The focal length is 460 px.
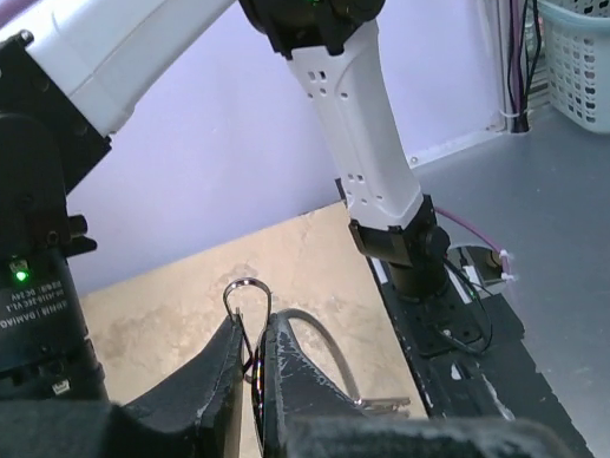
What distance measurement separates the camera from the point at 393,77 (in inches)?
28.22

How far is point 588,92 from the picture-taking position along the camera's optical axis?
65.6 cm

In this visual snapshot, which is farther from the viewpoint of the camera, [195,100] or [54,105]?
[195,100]

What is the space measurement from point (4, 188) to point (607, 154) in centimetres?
72.5

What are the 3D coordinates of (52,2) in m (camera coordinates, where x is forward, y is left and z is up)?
(0.199, 0.111, 0.099)

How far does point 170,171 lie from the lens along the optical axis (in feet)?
2.490

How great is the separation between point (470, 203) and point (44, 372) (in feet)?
1.960

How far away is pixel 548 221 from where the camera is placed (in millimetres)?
595

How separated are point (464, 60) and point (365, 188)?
0.403 m

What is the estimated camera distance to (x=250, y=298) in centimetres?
67.3

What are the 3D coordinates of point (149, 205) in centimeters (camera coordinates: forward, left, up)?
(79.1, 27.2, 4.0)

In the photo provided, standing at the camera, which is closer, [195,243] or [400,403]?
[400,403]

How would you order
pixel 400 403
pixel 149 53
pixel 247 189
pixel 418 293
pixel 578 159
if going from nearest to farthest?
pixel 149 53
pixel 400 403
pixel 418 293
pixel 578 159
pixel 247 189

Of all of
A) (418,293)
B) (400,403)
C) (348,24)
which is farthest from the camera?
(418,293)

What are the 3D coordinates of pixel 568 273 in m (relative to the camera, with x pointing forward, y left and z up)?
(0.526, -0.296, -0.050)

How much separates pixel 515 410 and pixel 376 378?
0.464ft

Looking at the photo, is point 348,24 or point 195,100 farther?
point 195,100

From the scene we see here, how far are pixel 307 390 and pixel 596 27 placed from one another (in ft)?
2.225

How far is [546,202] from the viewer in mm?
621

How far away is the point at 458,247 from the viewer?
1.974ft

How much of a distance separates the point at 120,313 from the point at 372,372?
0.444m

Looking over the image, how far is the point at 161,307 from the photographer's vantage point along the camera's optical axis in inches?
28.44

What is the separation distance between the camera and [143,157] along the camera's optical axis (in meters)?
0.739
